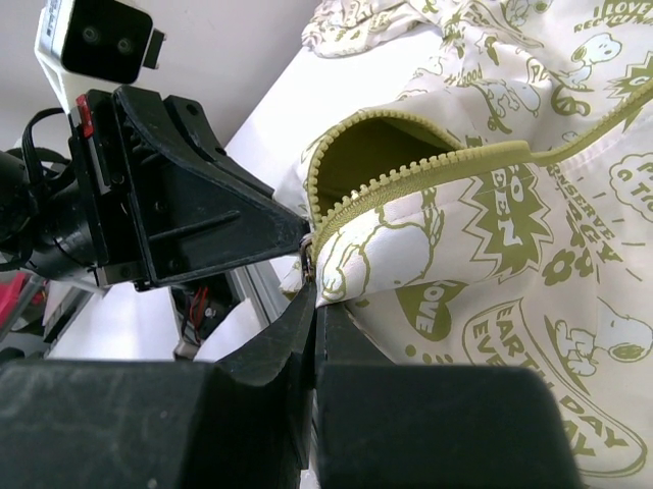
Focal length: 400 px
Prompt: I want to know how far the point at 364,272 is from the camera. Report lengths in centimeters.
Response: 12.0 centimeters.

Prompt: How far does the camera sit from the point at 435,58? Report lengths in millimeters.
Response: 410 millimeters.

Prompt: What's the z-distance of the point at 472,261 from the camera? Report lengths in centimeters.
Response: 13.4 centimeters.

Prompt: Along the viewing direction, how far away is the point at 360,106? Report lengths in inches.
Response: 18.7 inches.

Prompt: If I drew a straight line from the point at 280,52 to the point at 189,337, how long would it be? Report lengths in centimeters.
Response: 50.2 centimeters.

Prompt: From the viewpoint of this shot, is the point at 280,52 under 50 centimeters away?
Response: No.

